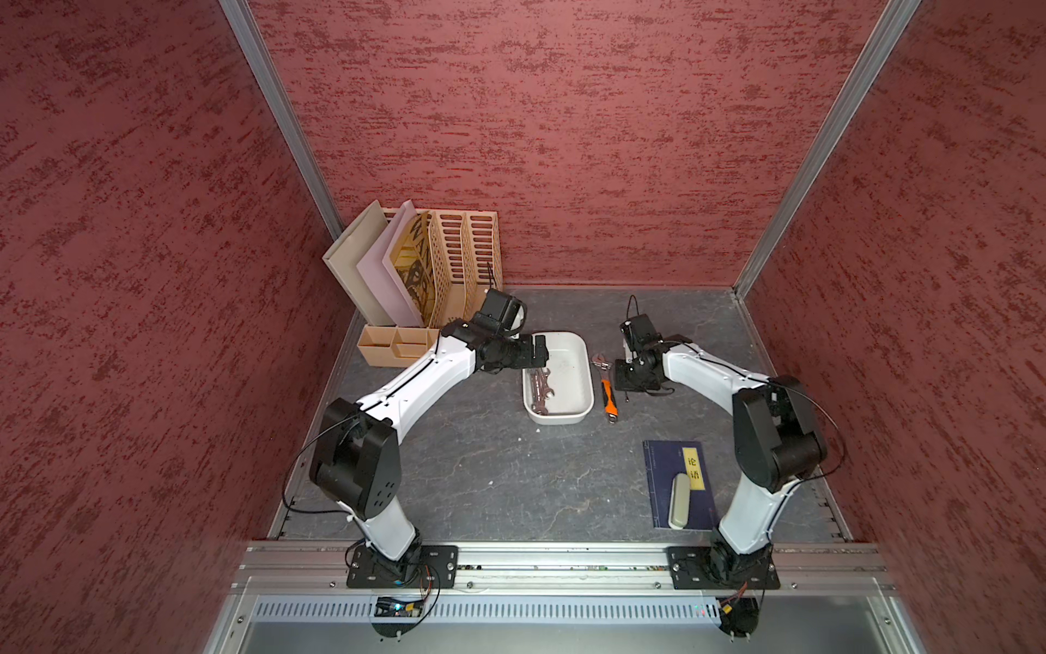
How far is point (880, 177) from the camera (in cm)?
77.4
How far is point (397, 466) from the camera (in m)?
0.488
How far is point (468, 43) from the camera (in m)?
0.756
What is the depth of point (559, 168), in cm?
95.6
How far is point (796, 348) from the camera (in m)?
1.014
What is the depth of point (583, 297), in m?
1.216
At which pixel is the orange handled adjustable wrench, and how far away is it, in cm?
(611, 410), 96.1 cm
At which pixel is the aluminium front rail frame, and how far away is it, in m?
(506, 597), 0.744 m
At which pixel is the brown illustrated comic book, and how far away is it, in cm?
(416, 256), 101.2 cm
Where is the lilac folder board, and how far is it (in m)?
(374, 272), 0.909 m
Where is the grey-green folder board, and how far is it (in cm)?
(343, 260), 89.0 cm
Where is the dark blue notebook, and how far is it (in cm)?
(665, 460), 88.8 cm
